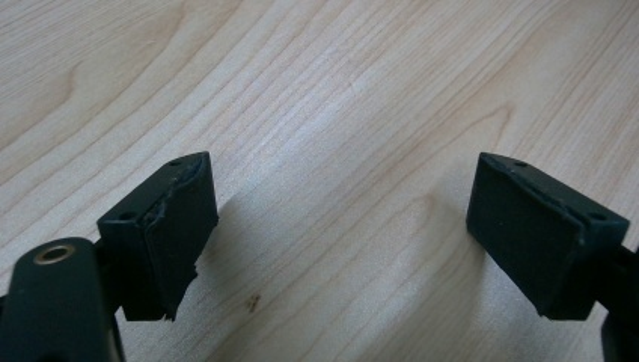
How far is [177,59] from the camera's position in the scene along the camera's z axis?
0.131 m

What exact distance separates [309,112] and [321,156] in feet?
0.062

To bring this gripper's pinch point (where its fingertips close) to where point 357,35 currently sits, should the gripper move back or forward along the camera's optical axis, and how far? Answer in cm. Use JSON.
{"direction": "forward", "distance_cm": 2.6}

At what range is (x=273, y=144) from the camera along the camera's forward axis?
0.382 ft

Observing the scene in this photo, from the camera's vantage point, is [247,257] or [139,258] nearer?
[139,258]

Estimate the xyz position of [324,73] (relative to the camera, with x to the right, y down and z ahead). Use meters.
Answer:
(0.002, -0.043, 0.129)

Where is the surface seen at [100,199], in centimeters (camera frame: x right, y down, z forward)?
(-7.3, 0.6, 10.7)

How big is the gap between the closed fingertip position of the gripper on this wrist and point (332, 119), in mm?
27

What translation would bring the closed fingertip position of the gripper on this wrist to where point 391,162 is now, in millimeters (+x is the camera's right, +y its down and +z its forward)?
(15, -9, 2)

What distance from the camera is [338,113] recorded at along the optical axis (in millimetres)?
122

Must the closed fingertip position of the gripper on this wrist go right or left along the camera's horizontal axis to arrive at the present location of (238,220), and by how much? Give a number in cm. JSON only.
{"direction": "left", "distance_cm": 3.6}

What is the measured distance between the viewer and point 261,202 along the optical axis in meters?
0.108

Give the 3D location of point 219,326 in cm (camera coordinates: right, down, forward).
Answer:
(-2.9, 4.2, 9.4)

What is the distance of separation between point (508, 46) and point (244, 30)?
110 millimetres

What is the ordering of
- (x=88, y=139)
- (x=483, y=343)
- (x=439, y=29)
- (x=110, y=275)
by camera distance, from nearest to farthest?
(x=110, y=275)
(x=483, y=343)
(x=88, y=139)
(x=439, y=29)

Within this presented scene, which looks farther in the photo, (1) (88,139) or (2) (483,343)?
(1) (88,139)

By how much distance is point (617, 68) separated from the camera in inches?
5.10

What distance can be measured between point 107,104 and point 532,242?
142mm

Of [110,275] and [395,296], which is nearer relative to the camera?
[110,275]

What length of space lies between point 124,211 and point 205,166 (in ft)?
0.093

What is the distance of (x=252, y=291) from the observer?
9.8 cm

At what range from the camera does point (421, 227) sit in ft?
0.346

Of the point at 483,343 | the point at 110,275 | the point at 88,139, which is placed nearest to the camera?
the point at 110,275

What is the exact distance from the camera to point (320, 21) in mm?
140

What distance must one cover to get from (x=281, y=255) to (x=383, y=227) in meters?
0.034

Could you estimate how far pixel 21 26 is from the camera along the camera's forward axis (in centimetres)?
13.8

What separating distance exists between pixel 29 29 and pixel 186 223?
131 millimetres
